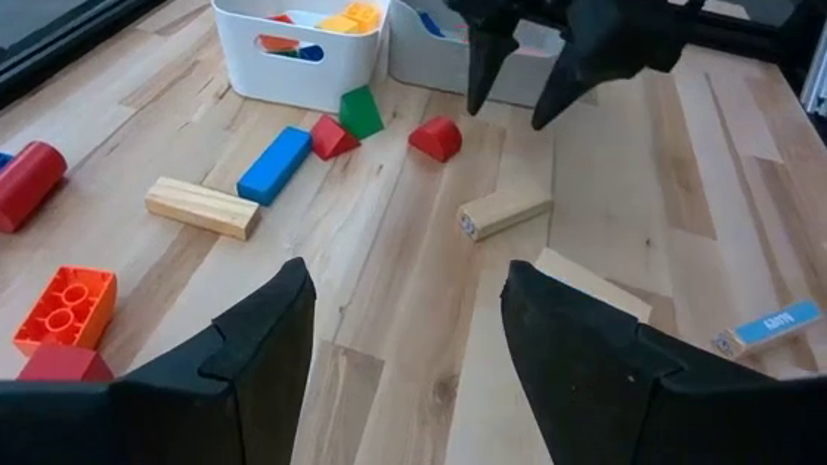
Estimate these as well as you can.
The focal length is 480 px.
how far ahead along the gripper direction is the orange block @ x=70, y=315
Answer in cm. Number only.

12.4

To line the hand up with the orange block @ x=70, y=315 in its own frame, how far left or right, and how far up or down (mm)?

169 to the left and 89 down

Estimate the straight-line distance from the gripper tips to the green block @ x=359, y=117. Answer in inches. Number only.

12.4

